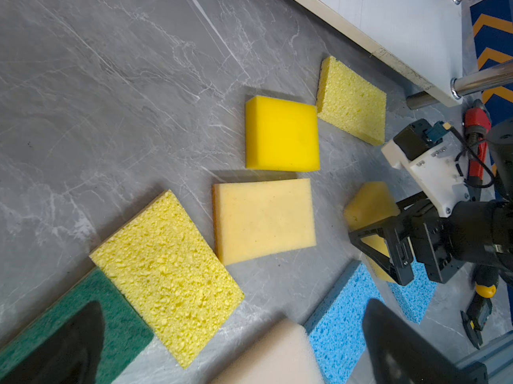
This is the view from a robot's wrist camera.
In which direction and by how much should the end effector translate sideways to align with the thick bright-yellow foam sponge at 155,258? Measure in centimetres.
Answer:
Left: 6.5 cm.
left or right of the jaws: the green sponge at 129,335
Answer:
Left.
Determine the vertical component, in the gripper camera image, of the green sponge at 129,335's offset from the gripper's pointing line. Measure in centimetres.
Answer:
Down: 10.9 cm.
Along the approach axis only, how far from the fingertips to the green sponge at 129,335? Measure in centimetres.
Answer:
About 6.2 cm.
